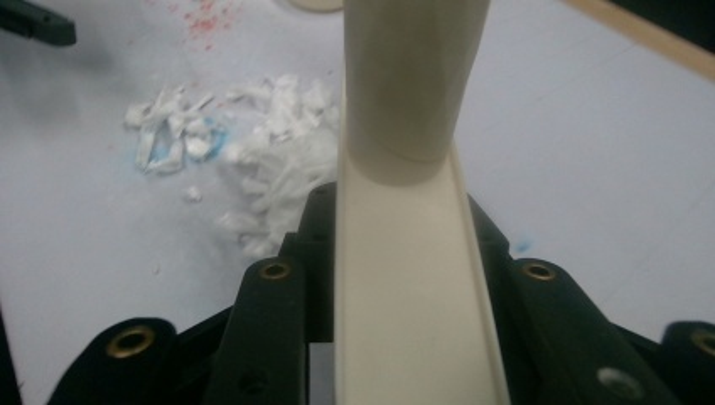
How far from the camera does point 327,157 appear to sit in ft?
0.740

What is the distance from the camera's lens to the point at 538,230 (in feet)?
0.685

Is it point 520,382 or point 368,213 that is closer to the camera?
point 520,382

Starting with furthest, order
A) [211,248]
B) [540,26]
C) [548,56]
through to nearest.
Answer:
[540,26] > [548,56] > [211,248]

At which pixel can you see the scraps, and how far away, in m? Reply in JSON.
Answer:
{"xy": [253, 159], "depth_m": 0.221}

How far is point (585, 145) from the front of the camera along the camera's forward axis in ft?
0.831

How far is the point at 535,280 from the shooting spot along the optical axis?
7.0cm

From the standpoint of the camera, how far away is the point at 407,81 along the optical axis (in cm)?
7.7

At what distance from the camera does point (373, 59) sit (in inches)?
3.00

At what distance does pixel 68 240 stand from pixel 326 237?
0.549 feet

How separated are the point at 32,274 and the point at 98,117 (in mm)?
107

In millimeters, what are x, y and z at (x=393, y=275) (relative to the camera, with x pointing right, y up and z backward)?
(7, -15, -74)

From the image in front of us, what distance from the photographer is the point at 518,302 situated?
6.6 centimetres

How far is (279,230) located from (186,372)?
132 mm

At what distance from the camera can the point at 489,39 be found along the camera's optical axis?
323mm

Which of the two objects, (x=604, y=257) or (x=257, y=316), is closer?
(x=257, y=316)

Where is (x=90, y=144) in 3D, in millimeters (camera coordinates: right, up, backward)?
(-160, 35, -218)
